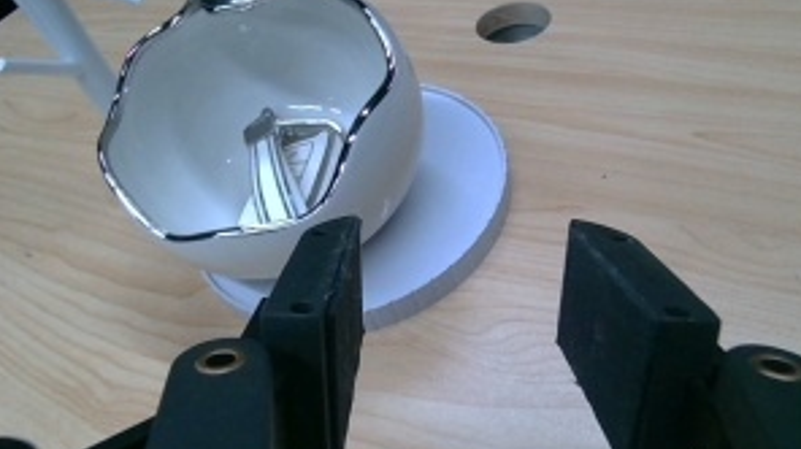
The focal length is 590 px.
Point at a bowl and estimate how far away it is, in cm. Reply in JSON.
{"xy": [193, 112], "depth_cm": 29.2}
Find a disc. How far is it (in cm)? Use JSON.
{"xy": [458, 187], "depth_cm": 28.6}
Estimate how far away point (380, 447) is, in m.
0.23
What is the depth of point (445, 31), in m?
0.40
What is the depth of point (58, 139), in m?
0.43
